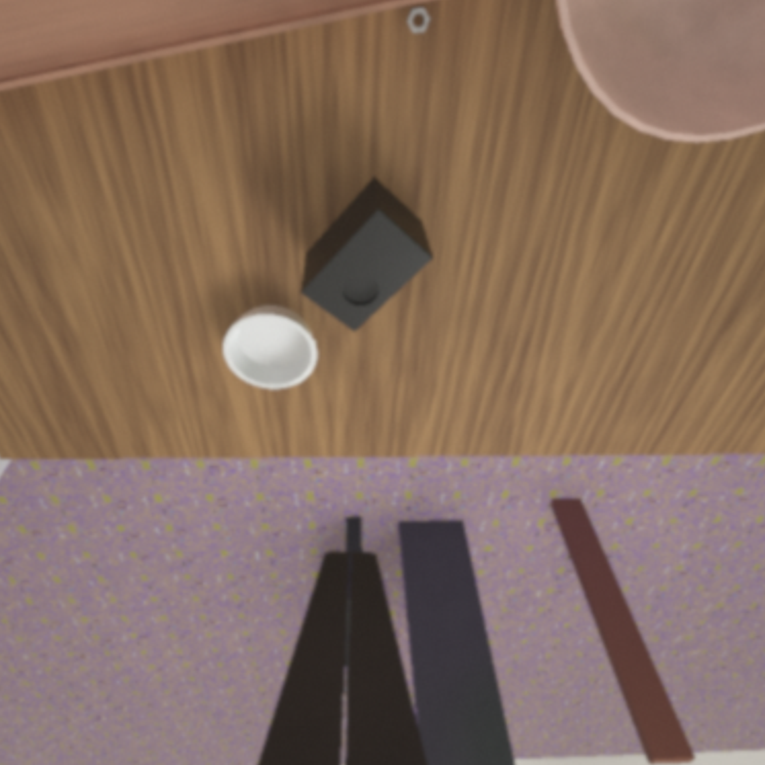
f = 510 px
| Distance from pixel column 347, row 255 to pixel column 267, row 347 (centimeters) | 12.3 |
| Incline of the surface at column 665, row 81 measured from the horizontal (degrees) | 47 |
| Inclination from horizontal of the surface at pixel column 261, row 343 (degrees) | 0 |
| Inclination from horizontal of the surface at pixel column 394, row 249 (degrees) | 0 |
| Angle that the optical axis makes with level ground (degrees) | 50 |
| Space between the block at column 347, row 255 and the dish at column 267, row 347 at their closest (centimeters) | 3.5 |
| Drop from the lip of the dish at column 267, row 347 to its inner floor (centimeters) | 1.6 |
